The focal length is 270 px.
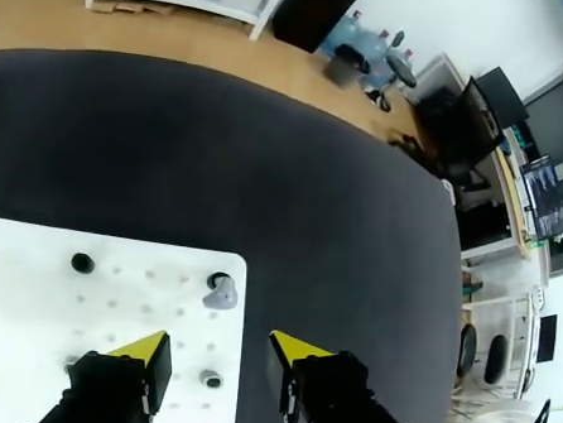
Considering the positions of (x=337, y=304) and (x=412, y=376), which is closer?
(x=337, y=304)

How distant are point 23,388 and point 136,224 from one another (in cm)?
13.2

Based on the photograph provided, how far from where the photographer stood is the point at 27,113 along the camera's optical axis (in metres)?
0.125

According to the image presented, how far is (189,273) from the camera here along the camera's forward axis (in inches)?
5.88

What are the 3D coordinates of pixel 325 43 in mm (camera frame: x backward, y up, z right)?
(-1748, 1285, 393)

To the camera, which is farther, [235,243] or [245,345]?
[235,243]

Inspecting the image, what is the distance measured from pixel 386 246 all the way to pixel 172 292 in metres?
0.209

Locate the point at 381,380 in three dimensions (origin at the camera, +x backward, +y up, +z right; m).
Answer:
(-0.207, -0.156, 0.105)

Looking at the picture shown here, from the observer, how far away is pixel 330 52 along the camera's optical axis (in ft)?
5.943

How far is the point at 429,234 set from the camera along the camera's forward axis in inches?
12.55

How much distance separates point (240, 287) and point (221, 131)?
4.73 inches

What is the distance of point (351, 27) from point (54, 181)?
83.43 inches

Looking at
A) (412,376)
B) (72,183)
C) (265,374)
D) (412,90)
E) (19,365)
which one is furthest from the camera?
(412,90)

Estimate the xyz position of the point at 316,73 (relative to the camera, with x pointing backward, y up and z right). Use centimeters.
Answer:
(-167.1, 94.8, 27.6)

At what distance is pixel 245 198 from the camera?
0.631ft

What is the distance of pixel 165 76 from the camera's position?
0.646 feet

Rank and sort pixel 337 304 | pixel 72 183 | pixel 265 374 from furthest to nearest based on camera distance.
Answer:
pixel 337 304
pixel 265 374
pixel 72 183

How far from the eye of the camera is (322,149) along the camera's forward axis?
0.253 m

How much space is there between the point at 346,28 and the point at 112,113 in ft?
6.677

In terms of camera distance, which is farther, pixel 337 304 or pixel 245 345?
pixel 337 304

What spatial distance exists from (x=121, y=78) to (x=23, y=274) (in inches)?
6.72

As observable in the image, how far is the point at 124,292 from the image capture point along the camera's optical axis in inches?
4.96

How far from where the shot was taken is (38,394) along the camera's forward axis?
0.075 m
